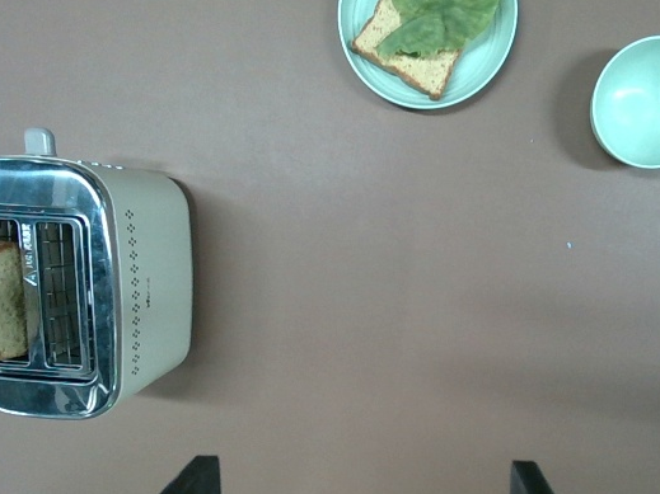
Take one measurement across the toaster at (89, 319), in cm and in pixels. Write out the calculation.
Physical size ≈ 24.6 cm
Edge pixels: (89, 161), (89, 417)
Apparent size = 417 - 161 = 256 px
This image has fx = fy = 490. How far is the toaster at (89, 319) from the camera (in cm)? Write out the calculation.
Depth = focal length · physical size / apparent size = 490 · 24.6 / 256 = 47.1 cm
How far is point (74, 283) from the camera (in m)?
0.48
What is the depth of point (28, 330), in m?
0.47
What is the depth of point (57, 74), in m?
0.59
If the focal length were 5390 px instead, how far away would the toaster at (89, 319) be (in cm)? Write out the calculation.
Depth = focal length · physical size / apparent size = 5390 · 24.6 / 256 = 517.9 cm
